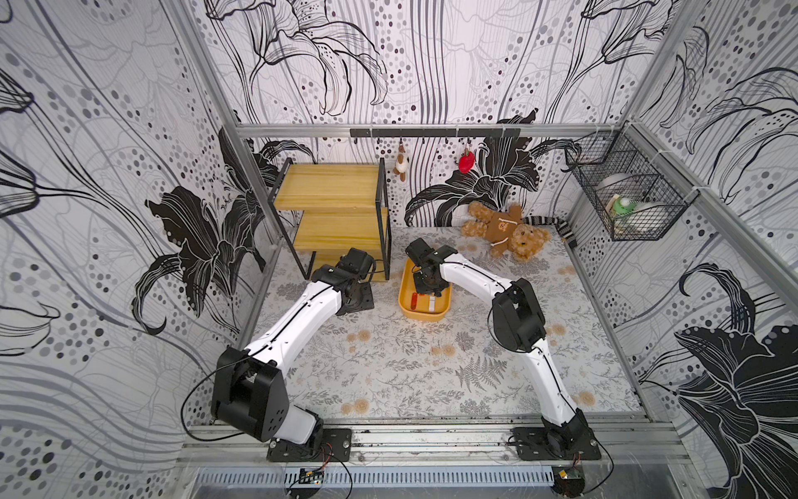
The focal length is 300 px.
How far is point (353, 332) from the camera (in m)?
0.955
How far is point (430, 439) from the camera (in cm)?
76.7
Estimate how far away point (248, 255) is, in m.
1.048
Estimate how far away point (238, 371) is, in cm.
45.9
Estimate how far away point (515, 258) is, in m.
1.109
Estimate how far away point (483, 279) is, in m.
0.656
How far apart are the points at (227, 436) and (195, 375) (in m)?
0.475
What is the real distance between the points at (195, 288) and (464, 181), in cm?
89.8
